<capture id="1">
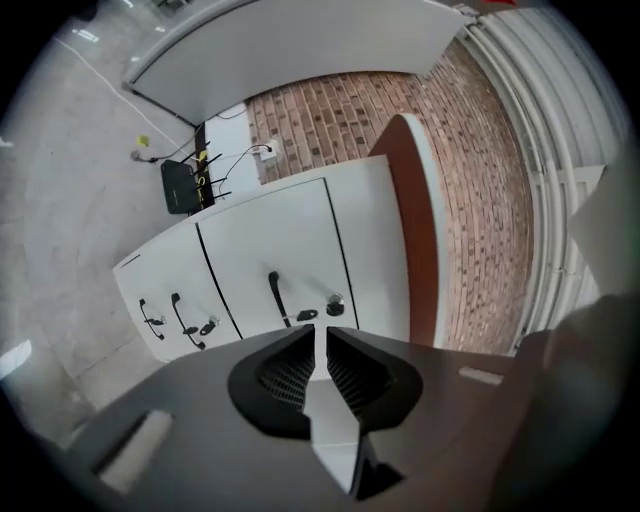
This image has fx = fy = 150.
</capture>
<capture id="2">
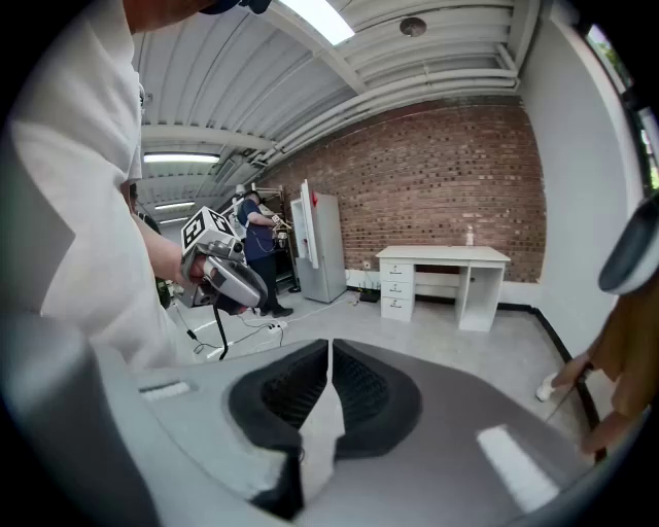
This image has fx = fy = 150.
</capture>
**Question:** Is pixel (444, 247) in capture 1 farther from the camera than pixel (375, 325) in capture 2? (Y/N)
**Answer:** N

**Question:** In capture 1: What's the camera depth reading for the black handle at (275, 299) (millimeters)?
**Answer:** 185

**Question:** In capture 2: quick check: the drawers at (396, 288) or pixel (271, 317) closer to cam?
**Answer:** drawers at (396, 288)

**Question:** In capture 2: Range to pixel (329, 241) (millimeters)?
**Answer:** 2170

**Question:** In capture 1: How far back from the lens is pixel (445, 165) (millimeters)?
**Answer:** 652

